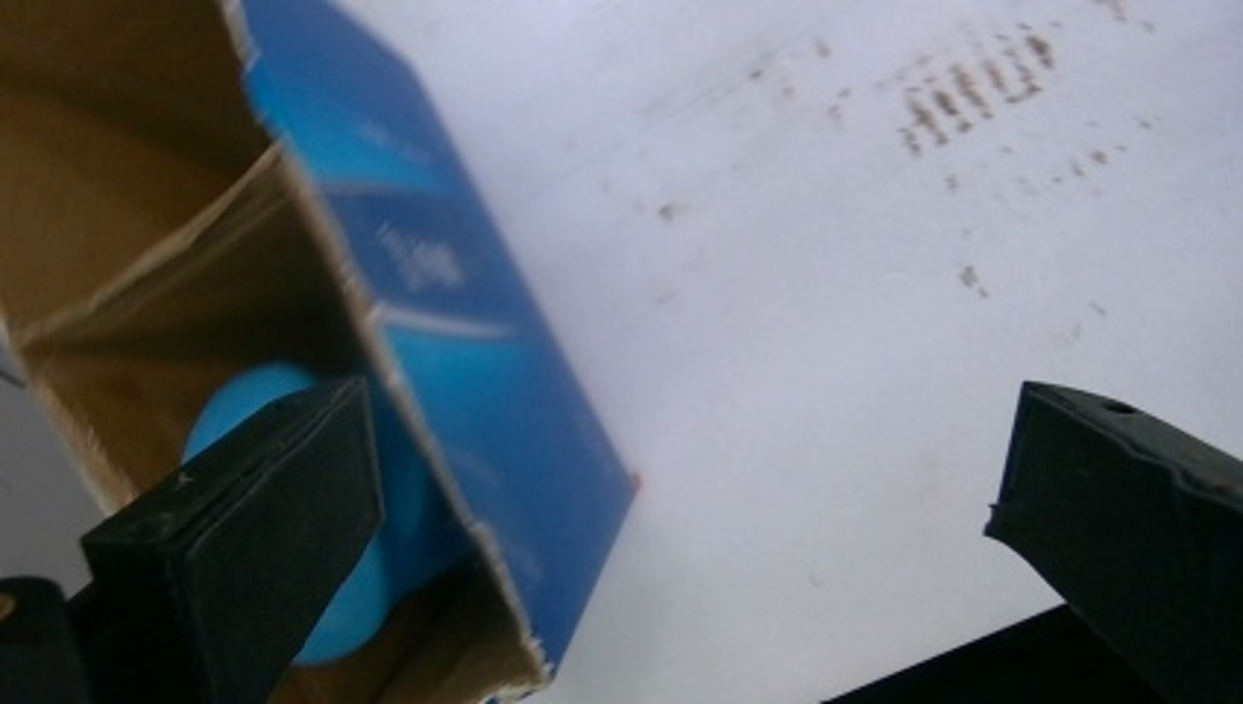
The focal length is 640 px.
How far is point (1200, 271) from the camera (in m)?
0.283
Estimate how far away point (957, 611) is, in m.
0.310
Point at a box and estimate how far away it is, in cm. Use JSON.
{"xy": [247, 224], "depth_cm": 17.5}
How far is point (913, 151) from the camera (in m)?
0.293
